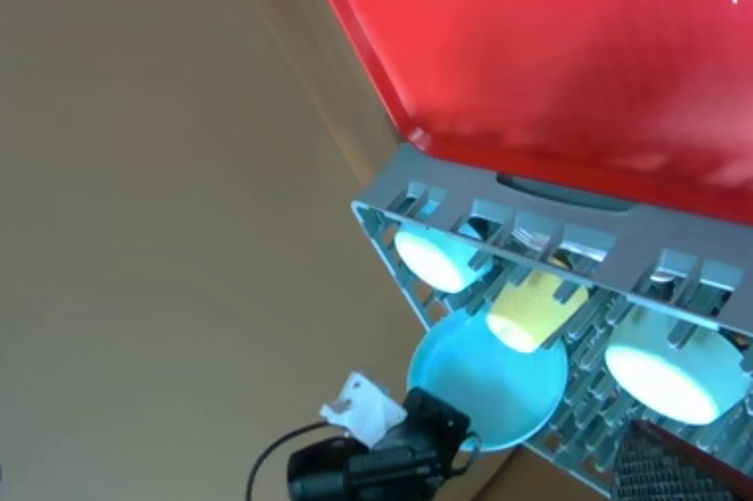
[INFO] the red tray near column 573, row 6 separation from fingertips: 44.3 cm
